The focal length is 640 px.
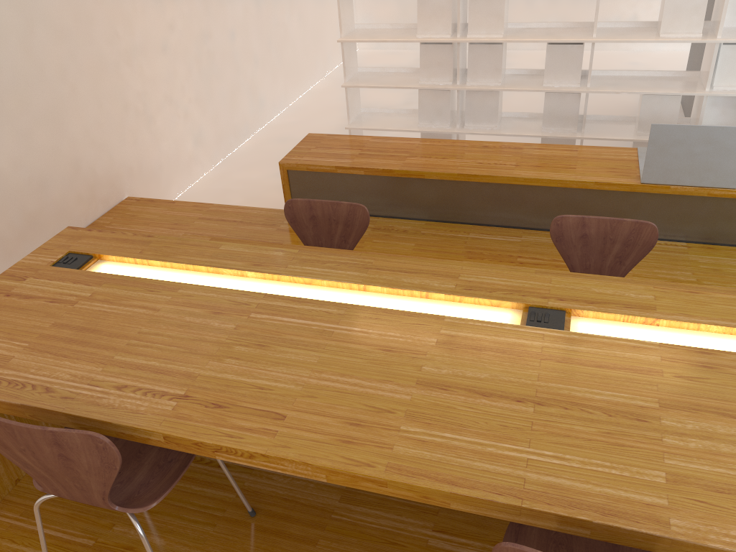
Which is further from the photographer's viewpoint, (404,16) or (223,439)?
(404,16)

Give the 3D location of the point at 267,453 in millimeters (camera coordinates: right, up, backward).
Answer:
(-199, -350, -1258)

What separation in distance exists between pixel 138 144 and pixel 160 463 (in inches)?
141

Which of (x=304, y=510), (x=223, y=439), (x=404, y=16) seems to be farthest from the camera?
(x=404, y=16)

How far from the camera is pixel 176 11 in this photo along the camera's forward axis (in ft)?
16.1

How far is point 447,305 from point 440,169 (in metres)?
2.23

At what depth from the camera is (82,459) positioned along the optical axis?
4.17 ft

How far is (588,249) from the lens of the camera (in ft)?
8.17

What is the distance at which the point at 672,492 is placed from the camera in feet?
3.67

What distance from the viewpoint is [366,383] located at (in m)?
1.41

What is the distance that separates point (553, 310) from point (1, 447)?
1296 mm

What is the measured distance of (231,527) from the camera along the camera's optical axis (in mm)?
1824

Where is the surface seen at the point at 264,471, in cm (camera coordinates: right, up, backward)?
(-32, -61, -199)

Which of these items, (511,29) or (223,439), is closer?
(223,439)

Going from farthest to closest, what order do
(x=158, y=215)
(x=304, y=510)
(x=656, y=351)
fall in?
(x=158, y=215), (x=304, y=510), (x=656, y=351)

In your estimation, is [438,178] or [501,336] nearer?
[501,336]

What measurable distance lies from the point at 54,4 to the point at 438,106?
2619 millimetres

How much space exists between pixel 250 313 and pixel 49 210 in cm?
283

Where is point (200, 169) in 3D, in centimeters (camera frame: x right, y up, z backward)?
(-143, 91, -545)

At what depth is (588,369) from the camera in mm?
1395

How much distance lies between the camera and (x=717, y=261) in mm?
3350

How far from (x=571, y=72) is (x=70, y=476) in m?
4.09

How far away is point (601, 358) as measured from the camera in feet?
4.67
